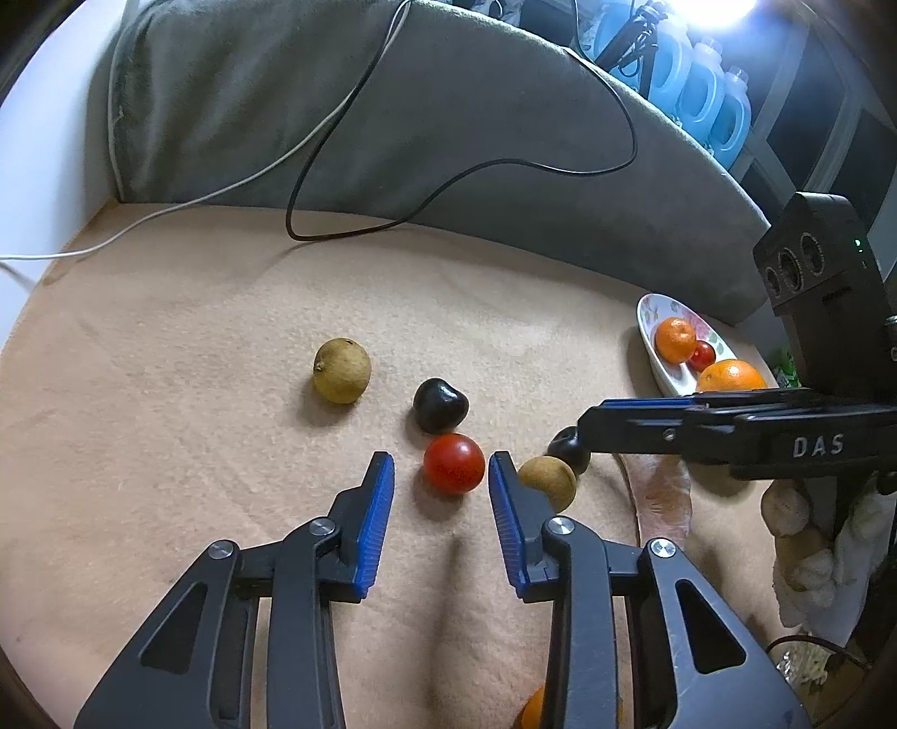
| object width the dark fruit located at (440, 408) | 2.4 centimetres |
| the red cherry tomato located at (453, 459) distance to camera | 12.9 centimetres |
